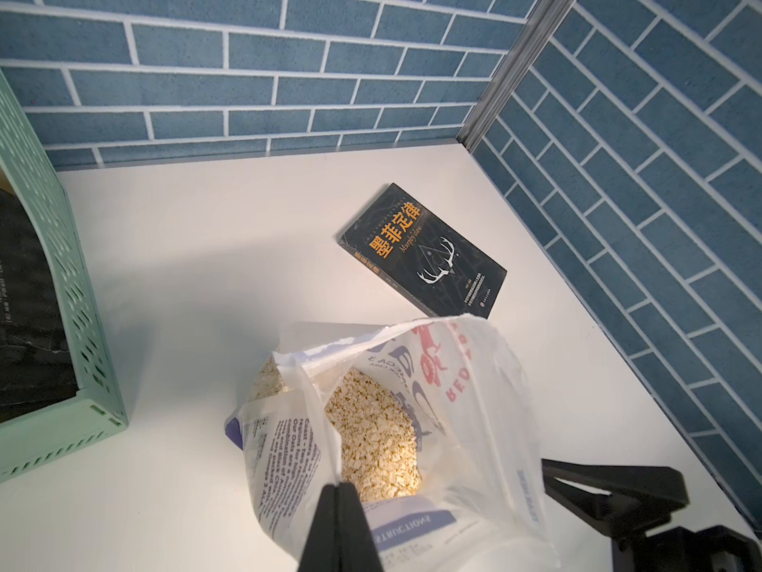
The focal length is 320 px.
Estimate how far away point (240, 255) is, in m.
0.37
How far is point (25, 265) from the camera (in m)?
0.23
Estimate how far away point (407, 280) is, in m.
0.41
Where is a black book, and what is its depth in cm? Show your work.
Position in the image: (397, 239)
Endpoints: (364, 211), (490, 310)
Apparent size = sqrt((490 - 364)^2 + (310 - 211)^2) = 160 px
Actual size ≈ 21.0 cm
Distance = focal length * actual size / apparent size = 320 * 21.0 / 160 = 42.0 cm
